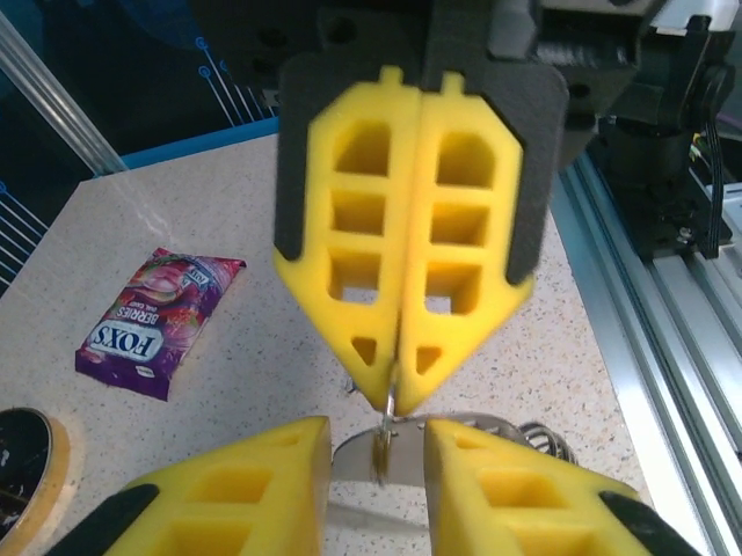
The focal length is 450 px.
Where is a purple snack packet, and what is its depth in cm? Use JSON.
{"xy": [135, 348], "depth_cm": 43.8}
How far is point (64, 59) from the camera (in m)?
0.677
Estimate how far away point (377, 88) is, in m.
0.081
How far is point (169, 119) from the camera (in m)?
0.754
